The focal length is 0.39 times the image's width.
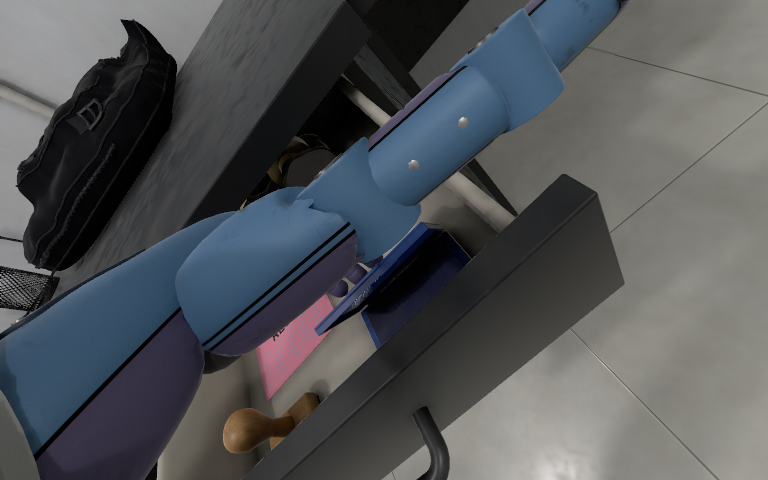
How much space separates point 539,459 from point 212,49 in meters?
0.985

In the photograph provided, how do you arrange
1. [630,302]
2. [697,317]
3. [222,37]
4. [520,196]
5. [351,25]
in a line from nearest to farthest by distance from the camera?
[351,25] < [222,37] < [697,317] < [630,302] < [520,196]

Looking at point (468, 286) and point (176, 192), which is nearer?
point (468, 286)

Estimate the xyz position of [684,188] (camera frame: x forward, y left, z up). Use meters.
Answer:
(0.670, -0.640, 0.110)

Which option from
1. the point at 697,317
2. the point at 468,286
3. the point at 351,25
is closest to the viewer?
the point at 468,286

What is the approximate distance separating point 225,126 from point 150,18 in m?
0.594

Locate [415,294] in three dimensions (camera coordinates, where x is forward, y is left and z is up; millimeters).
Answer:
(259, -26, -45)

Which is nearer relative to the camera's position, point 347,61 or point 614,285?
point 614,285

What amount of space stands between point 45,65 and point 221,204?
2.349 feet

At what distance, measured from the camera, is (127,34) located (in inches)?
25.46

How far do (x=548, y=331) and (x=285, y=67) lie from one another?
0.874 feet

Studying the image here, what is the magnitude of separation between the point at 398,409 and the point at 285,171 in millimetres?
333

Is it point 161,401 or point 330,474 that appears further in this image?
point 330,474

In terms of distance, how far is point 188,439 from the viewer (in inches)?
11.42

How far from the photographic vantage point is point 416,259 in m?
0.274

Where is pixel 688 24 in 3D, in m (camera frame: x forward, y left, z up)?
(0.779, -0.754, 0.534)

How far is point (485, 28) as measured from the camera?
3.117 ft

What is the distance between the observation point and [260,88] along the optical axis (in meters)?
0.269

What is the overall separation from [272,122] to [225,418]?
30.0 centimetres

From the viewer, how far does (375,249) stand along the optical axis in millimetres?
67

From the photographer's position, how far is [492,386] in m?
0.217

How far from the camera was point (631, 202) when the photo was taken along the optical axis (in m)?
0.721

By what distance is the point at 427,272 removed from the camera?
0.259 m
